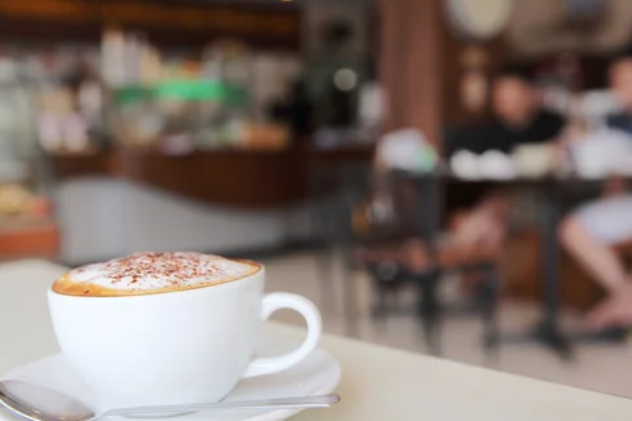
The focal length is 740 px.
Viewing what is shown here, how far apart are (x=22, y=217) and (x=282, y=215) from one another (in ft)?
10.3

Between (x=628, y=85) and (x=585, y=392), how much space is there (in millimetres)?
3423

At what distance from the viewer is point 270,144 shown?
20.9ft

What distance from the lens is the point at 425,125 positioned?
17.1 ft

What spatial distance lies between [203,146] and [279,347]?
535 centimetres

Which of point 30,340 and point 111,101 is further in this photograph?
point 111,101

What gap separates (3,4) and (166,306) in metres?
7.43

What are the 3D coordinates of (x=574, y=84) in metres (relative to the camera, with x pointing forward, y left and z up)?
(7.30, -2.53, 1.24)

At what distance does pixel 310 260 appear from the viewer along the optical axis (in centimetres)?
628

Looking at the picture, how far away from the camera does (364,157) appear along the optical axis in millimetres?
6878

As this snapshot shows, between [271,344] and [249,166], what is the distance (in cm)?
551

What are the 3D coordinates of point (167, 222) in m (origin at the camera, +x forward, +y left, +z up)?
(5.94, 1.20, -0.09)

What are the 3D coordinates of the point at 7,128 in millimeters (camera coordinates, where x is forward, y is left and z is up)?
(4991, 2109, 561)

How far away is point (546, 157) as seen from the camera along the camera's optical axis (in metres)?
3.64

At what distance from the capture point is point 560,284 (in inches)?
172

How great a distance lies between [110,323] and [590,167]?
10.9 ft

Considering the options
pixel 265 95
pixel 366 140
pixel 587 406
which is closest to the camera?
pixel 587 406

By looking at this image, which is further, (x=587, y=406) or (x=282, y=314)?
(x=282, y=314)

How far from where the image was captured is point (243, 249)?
645cm

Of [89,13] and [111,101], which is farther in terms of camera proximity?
[89,13]

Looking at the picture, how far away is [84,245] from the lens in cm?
562

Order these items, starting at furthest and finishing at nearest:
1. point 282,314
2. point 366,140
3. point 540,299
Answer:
point 366,140 > point 540,299 > point 282,314

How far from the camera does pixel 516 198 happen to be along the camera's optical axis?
4729mm
